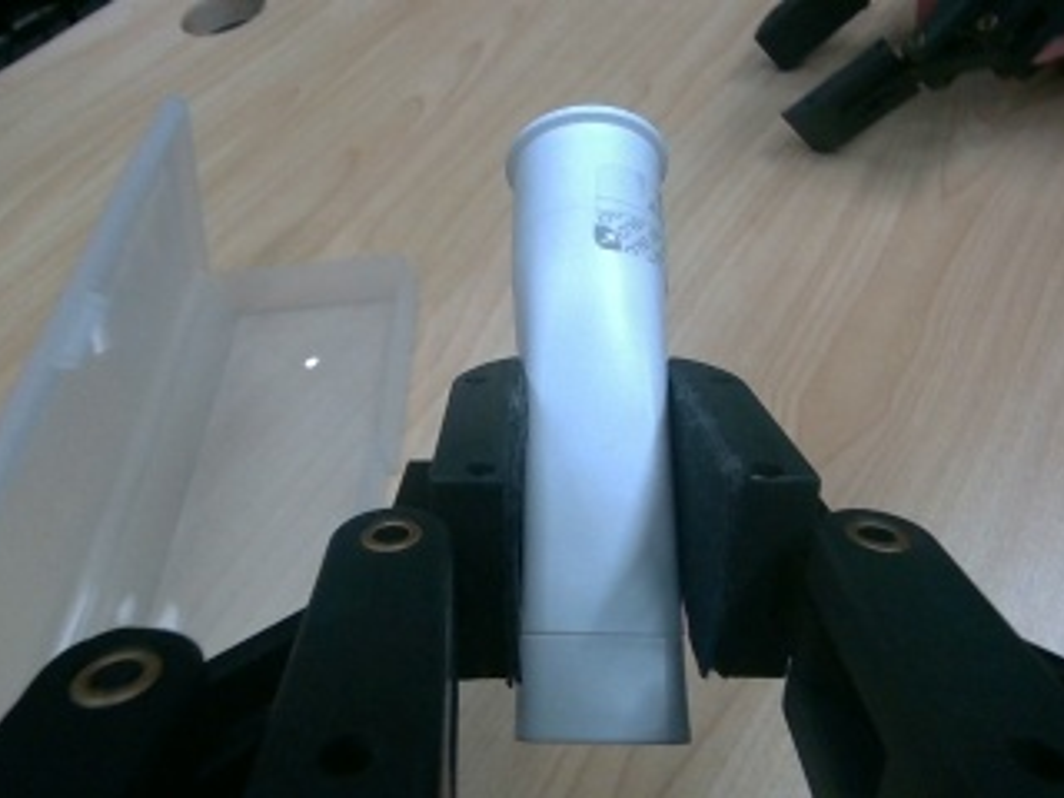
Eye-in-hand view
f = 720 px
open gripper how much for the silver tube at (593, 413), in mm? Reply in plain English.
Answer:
The silver tube at (593, 413) is approximately 18 millimeters in width.
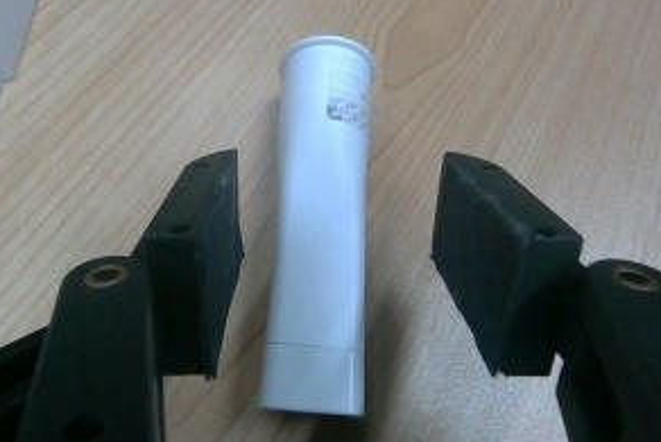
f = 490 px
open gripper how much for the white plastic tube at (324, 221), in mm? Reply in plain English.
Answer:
The white plastic tube at (324, 221) is approximately 19 millimeters in width.
